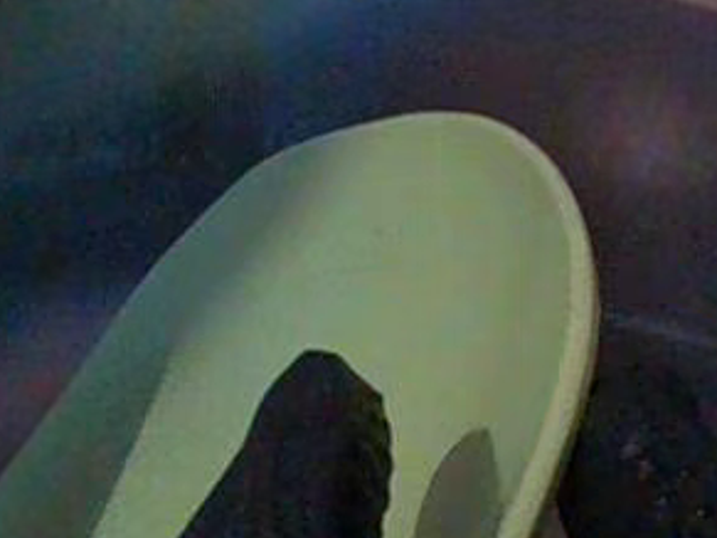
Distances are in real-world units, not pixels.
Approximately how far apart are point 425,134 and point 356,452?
112 mm

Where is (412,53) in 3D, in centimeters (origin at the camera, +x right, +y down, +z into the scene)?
(1.6, -6.3, 29.6)

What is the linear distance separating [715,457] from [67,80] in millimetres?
241

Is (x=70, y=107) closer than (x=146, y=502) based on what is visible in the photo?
No

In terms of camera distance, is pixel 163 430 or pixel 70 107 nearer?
pixel 163 430

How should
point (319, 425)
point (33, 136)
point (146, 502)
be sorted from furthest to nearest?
point (33, 136), point (146, 502), point (319, 425)

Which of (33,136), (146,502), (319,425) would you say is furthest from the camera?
(33,136)

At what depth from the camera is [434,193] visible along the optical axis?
17.6cm

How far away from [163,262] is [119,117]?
59 mm

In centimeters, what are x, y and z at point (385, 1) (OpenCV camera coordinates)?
(0.8, -7.6, 28.9)

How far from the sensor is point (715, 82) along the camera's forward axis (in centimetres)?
28.9

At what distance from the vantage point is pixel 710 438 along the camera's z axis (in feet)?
0.265

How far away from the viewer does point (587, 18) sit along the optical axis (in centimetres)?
28.6

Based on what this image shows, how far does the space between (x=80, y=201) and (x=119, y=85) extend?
0.124 ft

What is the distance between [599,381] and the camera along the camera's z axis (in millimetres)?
93

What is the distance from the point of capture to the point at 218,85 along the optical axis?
296mm

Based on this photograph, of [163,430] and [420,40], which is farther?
[420,40]

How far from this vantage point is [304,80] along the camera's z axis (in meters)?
0.299

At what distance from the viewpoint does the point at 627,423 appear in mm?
84

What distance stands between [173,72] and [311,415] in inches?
8.78

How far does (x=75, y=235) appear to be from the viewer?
30.5 cm

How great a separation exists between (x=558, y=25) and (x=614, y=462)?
0.743 feet

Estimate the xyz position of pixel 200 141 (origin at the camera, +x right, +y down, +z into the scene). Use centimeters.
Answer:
(-4.7, -3.8, 30.4)
